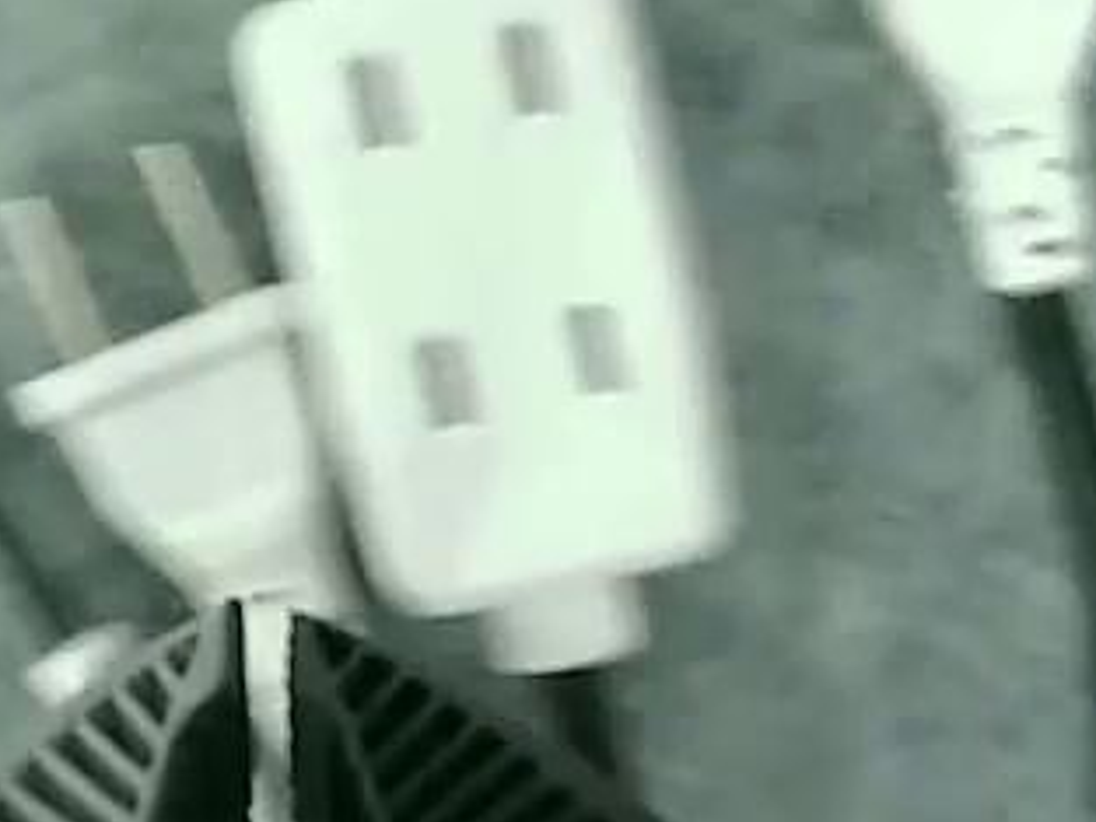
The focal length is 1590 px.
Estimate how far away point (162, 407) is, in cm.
12.6
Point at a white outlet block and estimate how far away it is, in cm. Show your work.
Location: (456, 120)
Edge pixels: (301, 325), (682, 234)
Size in the image = sqrt((682 - 301)**2 + (325 - 234)**2) = 392 px
Physical size ~ 2.9 cm
Depth = focal length * physical size / size in the image = 1590 * 2.9 / 392 = 11.8 cm
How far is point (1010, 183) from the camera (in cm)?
13.5
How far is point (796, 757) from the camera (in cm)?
14.4
